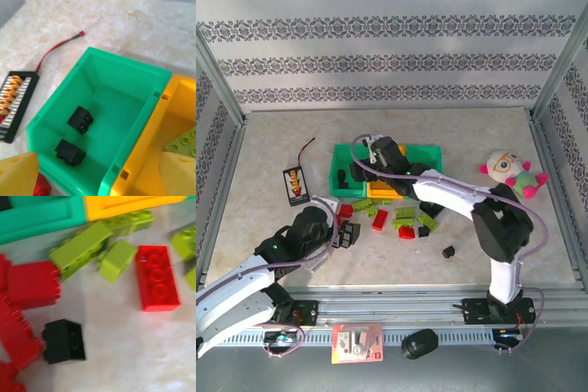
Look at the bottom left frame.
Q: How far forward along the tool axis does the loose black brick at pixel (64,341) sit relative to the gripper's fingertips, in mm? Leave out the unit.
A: 68
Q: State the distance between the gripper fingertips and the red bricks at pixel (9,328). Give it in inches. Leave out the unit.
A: 4.3
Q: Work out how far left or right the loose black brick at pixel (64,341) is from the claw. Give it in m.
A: 0.022 left
